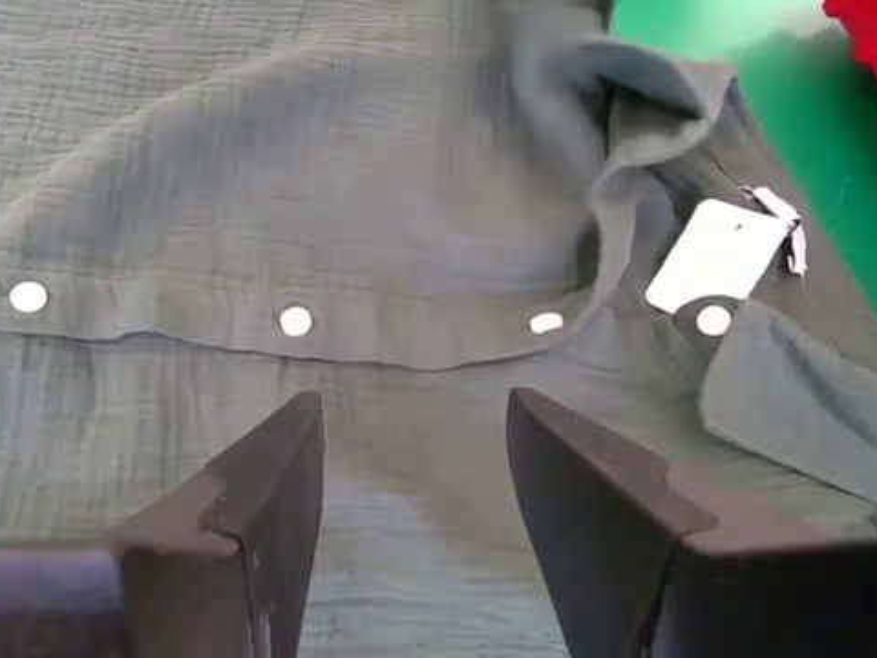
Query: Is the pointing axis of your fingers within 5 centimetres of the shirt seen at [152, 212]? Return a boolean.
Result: false
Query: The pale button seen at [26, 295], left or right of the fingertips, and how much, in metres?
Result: 0.132 metres left
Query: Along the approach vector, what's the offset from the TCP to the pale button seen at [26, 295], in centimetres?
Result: 11.4 centimetres
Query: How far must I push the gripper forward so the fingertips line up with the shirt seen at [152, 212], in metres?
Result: 0.145 metres
